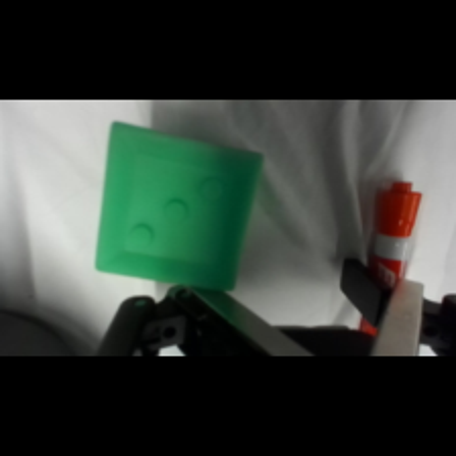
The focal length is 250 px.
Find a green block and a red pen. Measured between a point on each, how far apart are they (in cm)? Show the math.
Green block: pixel (176, 210), depth ≈ 10.0 cm
Red pen: pixel (397, 206), depth ≈ 13.8 cm
Gap across the image ≈ 11.7 cm
Depth gap = 13.8 − 10.0 = 3.8 cm
Total distance = √(gap across the image² + depth gap²) = √(11.7² + 3.8²) = 12.3 cm
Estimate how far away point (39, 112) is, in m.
0.132
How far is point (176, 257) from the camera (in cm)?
10.4
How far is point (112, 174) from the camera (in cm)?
9.7
